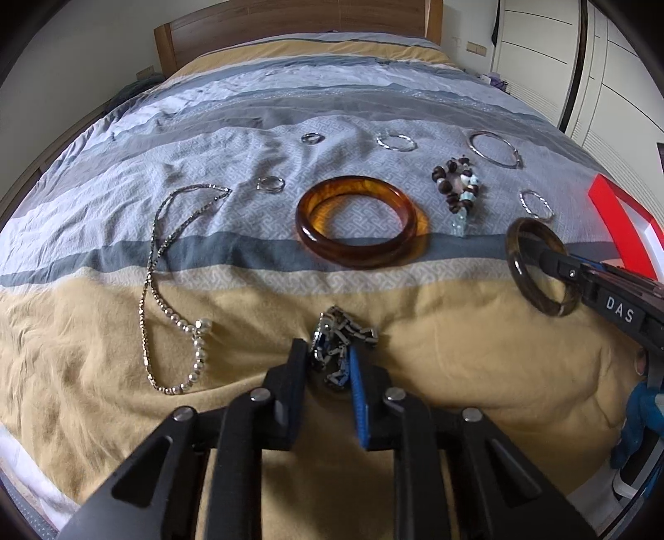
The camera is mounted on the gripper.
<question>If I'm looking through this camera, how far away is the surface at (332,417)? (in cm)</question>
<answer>9.0 cm</answer>
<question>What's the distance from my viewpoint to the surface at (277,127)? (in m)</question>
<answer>0.242 m</answer>
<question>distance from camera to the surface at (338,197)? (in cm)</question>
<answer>17.0 cm</answer>
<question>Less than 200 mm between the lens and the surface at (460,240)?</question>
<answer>yes</answer>
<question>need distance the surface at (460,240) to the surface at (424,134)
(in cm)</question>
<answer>15.8 cm</answer>
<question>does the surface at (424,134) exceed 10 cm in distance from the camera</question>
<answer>yes</answer>
